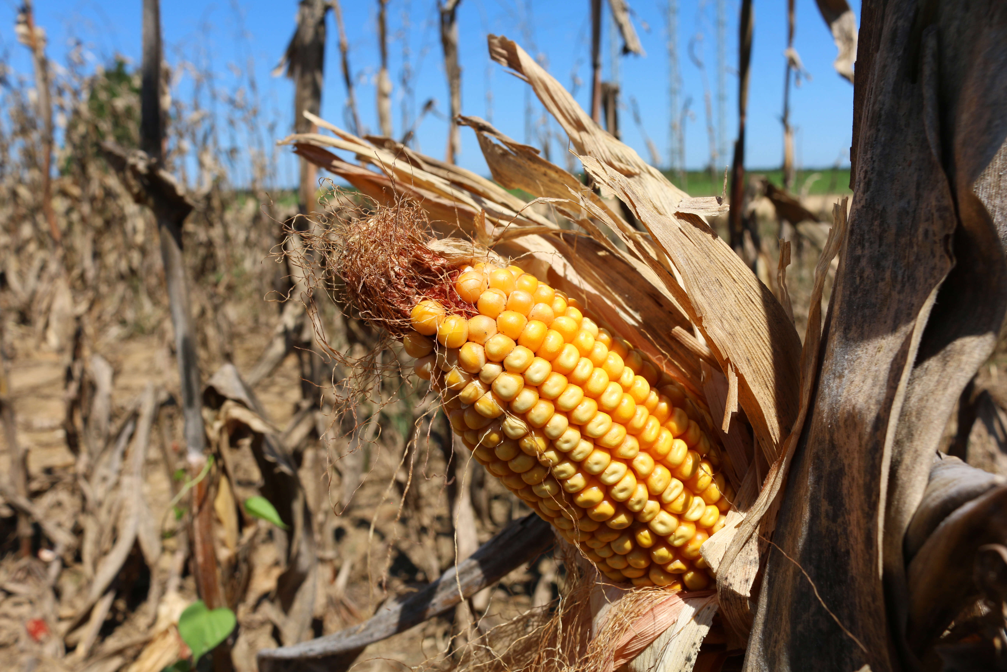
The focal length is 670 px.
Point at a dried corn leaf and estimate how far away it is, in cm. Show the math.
Position in the image: (691, 256)
Opposite edges: (494, 35), (797, 413)
Span in the image = √((797 − 494)² + (413 − 35)²) = 484 px
Real span ≈ 15.2 cm
Depth = focal length × real span ÷ span in the image = 670 × 15.2 ÷ 484 = 21.0 cm
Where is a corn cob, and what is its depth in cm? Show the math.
Position in the image: (575, 426)
Opposite edges: (436, 302), (708, 583)
Span in the image = √((708 − 436)² + (583 − 302)²) = 391 px
Real span ≈ 11.7 cm
Depth = focal length × real span ÷ span in the image = 670 × 11.7 ÷ 391 = 20.0 cm
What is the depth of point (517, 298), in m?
0.195
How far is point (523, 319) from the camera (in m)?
0.194
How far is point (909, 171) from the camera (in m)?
0.168
